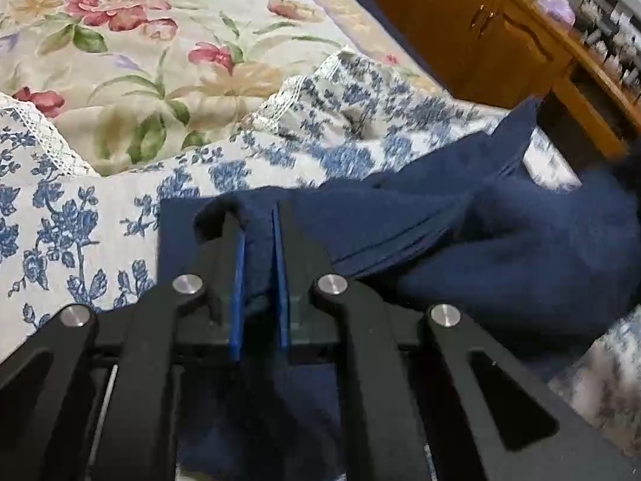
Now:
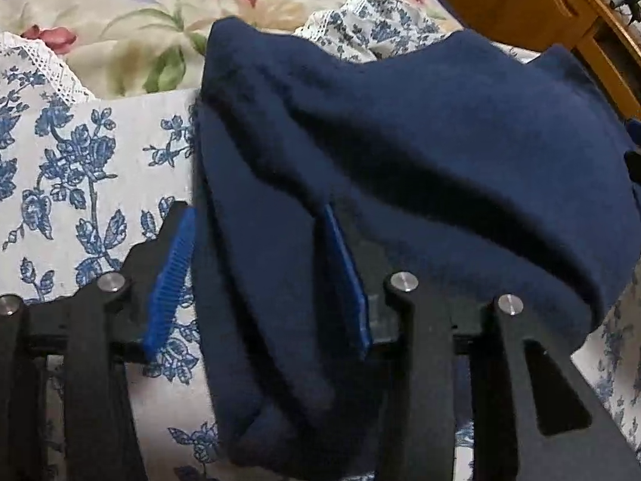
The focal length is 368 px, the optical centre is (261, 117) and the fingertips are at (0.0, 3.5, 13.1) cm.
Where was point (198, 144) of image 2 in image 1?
[164, 218]
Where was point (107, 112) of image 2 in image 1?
[91, 190]
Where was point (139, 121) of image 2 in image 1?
[116, 198]
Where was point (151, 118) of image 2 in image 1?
[126, 196]
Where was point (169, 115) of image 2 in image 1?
[141, 194]
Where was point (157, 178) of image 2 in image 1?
[131, 245]
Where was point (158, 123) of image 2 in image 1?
[132, 200]
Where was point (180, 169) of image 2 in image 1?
[149, 238]
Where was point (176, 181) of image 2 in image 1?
[146, 248]
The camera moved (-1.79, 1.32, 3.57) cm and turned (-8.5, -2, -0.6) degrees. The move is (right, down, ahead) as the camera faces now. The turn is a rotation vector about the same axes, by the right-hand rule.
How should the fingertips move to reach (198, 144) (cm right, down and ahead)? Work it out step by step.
Same point in image 1: (164, 218)
Lens distortion: too large to triangulate
Estimated depth: about 14.9 cm
Right of the camera = (x - centre x) * depth / focal length = (198 - 261) * 14.9 / 368 = -2.6 cm
Down from the camera = (y - centre y) * depth / focal length = (144 - 117) * 14.9 / 368 = 1.1 cm
Offset = (right, down, depth) - fingertips = (-2.6, 1.1, 14.9) - (0.0, 3.5, 13.1) = (-2.6, -2.4, 1.8) cm
Would closing now pinch that exact spot? no
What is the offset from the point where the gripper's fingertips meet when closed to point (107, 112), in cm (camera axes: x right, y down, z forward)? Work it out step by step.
Same point in image 1: (91, 190)
Lens distortion: too large to triangulate
Estimated depth: about 14.8 cm
Right of the camera: about -6.6 cm
Down from the camera: about -0.2 cm
Offset = (right, down, depth) - fingertips = (-6.6, -0.2, 14.8) - (0.0, 3.5, 13.1) = (-6.6, -3.7, 1.7) cm
Would closing now pinch that exact spot? no
